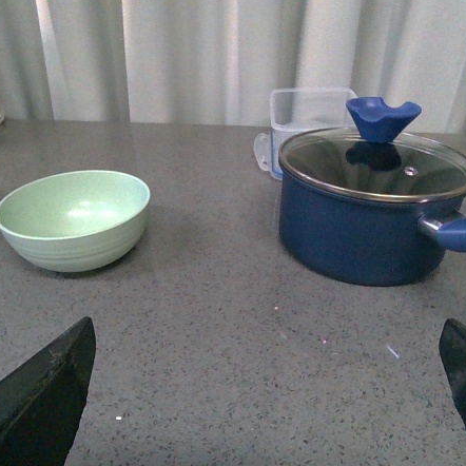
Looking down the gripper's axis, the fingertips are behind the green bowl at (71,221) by 31.1 centimeters.
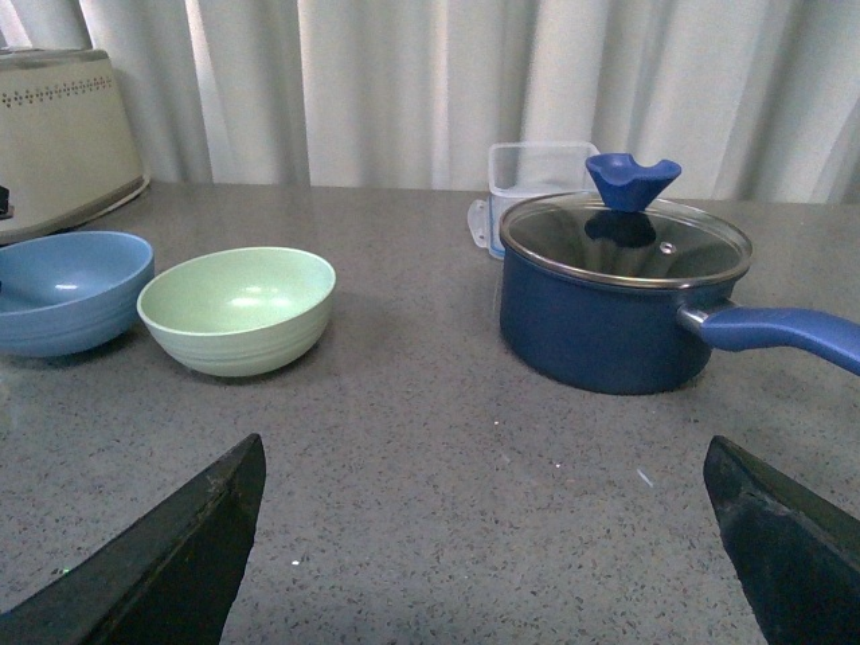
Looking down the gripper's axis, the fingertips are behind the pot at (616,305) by 21.6 centimeters.
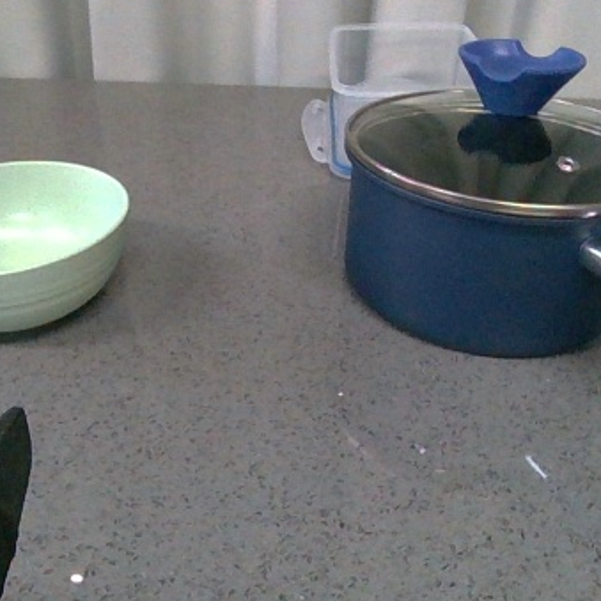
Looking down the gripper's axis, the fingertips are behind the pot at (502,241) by 21.5 centimeters.
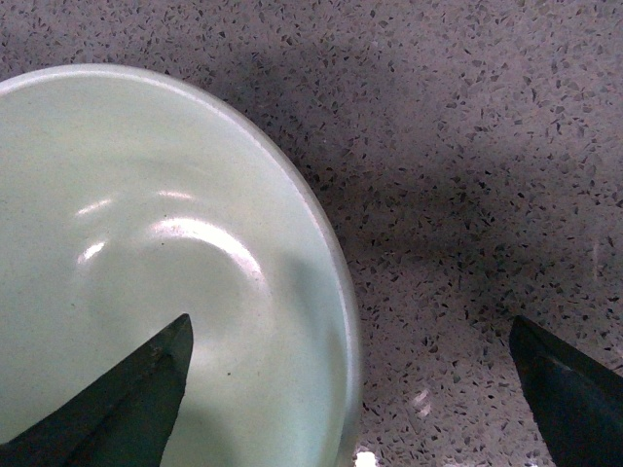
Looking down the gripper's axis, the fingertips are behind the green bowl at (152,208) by 4.9 centimeters.
